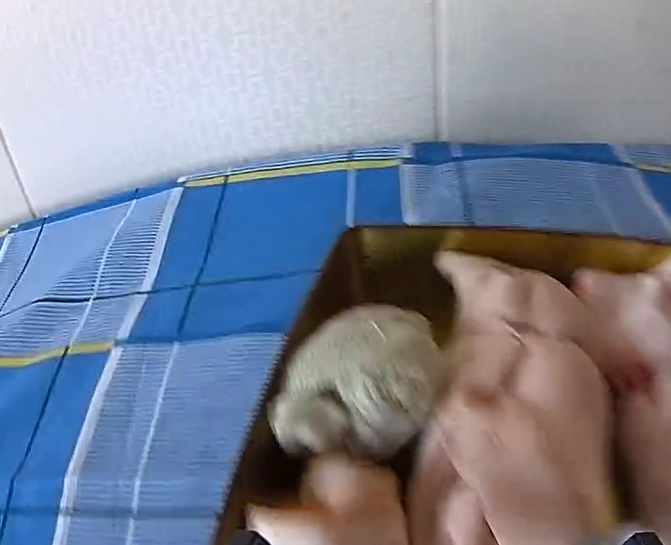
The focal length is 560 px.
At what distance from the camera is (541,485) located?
14.8 centimetres

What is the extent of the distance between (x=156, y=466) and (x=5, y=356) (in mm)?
169

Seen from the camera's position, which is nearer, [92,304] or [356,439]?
[356,439]

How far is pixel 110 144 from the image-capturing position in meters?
0.46

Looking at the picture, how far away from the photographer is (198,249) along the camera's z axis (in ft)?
1.25

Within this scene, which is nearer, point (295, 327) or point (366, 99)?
point (295, 327)

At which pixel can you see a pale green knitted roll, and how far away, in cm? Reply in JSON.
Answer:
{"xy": [357, 380], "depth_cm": 18.7}

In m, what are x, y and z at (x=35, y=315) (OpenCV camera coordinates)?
(-0.214, 0.020, 0.355)

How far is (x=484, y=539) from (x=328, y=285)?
0.466ft

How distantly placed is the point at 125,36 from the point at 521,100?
0.32 meters

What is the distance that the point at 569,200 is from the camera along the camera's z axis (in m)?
0.37

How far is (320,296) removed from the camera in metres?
0.25

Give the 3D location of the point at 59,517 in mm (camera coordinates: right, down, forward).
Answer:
(-136, 106, 223)

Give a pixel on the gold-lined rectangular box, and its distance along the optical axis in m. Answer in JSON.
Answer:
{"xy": [357, 262], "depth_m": 0.283}

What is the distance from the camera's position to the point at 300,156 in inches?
18.43

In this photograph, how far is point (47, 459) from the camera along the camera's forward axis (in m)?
0.25

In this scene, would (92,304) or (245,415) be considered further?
(92,304)

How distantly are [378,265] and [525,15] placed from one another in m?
0.25

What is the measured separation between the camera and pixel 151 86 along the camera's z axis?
0.43 metres
